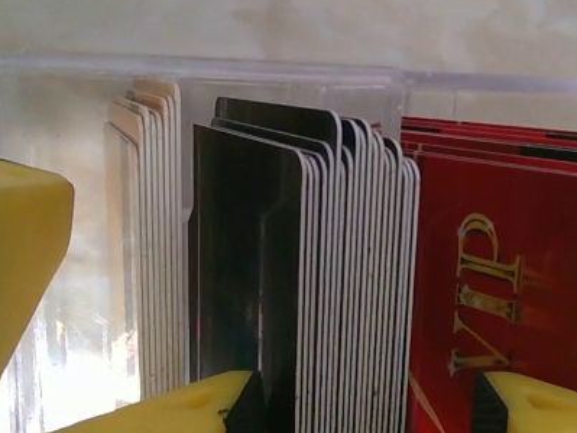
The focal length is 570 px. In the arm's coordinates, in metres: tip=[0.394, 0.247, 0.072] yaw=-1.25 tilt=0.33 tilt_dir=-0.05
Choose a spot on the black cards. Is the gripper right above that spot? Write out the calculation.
Black cards: at (245, 267)
Spot straight below the gripper: (371, 399)
Gap right in the picture ~ -0.020 m
Gap up in the picture ~ 0.021 m
Picture right, in the arm's axes = (cos(yaw), sin(yaw)) = (cos(-1.25), sin(-1.25)) = (0.315, -0.949)
Picture up, in the arm's axes = (-sin(yaw), cos(yaw)) = (0.949, 0.315)
Move = gap right * picture right + gap up * picture up = -0.020 * (0.315, -0.949) + 0.021 * (0.949, 0.315) = (0.014, 0.026) m
Target = tip + move = (0.394, 0.247) + (0.014, 0.026) = (0.408, 0.273) m
Distance to move = sqrt(0.014**2 + 0.026**2) = 0.030 m
Lined up (within 0.02 m)? 0.030 >= 0.02, so no
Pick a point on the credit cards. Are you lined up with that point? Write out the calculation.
Credit cards: at (340, 251)
Spot straight below the gripper: (371, 399)
Gap right in the picture ~ -0.005 m
Gap up in the picture ~ 0.027 m
Picture right, in the arm's axes = (cos(yaw), sin(yaw)) = (cos(-1.25), sin(-1.25)) = (0.315, -0.949)
Picture up, in the arm's axes = (-sin(yaw), cos(yaw)) = (0.949, 0.315)
Move = gap right * picture right + gap up * picture up = -0.005 * (0.315, -0.949) + 0.027 * (0.949, 0.315) = (0.024, 0.013) m
Target = tip + move = (0.394, 0.247) + (0.024, 0.013) = (0.418, 0.260) m
Distance to move = sqrt(0.024**2 + 0.013**2) = 0.027 m
Lined up (within 0.02 m)? 0.027 >= 0.02, so no
